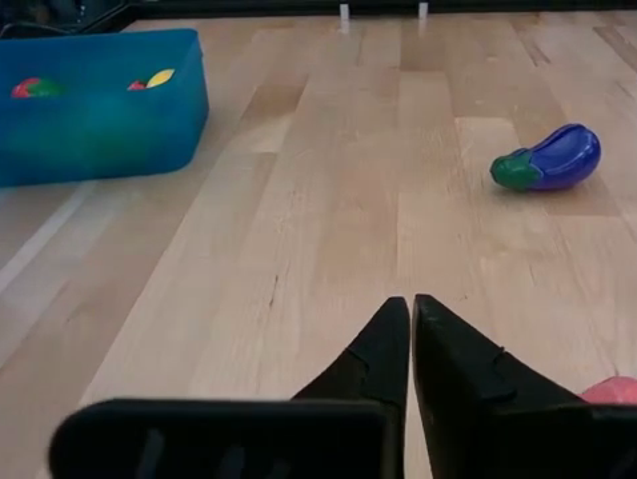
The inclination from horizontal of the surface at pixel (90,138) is 84 deg.
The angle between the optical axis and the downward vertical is 48 deg.
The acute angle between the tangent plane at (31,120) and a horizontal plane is 69 deg.
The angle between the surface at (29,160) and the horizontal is 69 deg.
